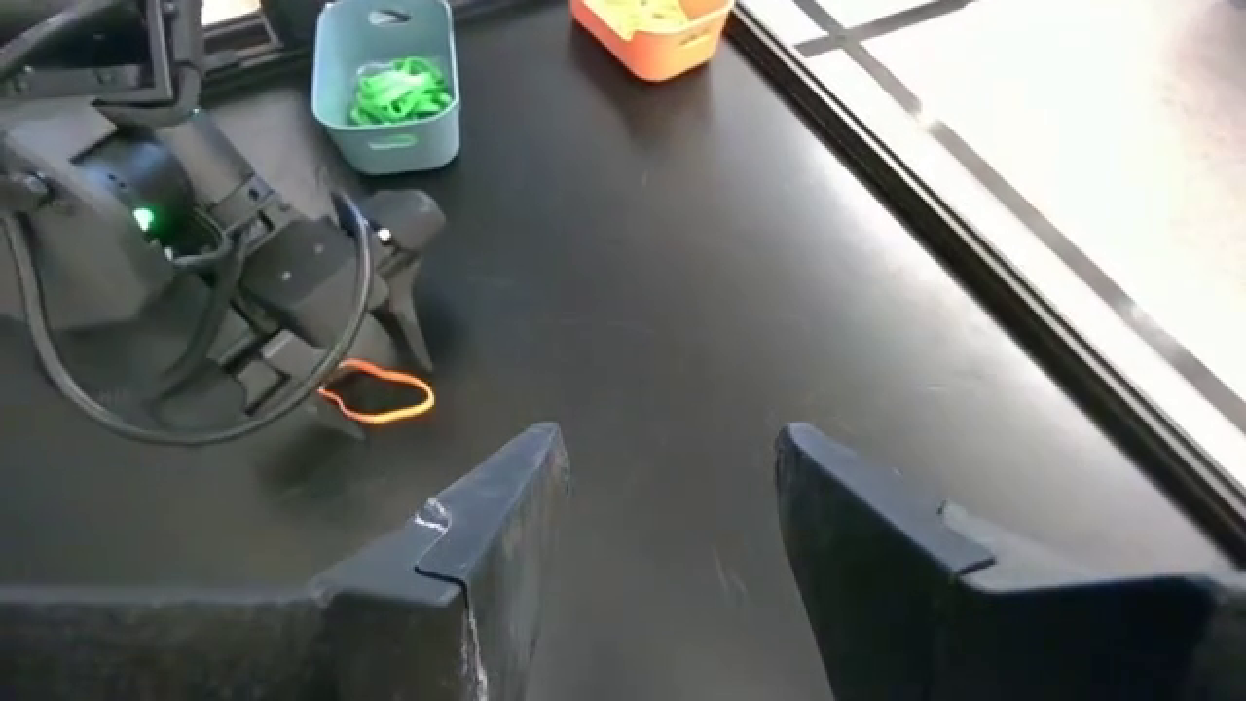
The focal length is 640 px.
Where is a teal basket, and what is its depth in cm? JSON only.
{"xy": [374, 32], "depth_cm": 54.0}
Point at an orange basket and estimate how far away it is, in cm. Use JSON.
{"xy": [659, 55], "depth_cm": 55.0}
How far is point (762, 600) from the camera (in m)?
0.367
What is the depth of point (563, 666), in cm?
34.4
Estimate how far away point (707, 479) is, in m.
0.400
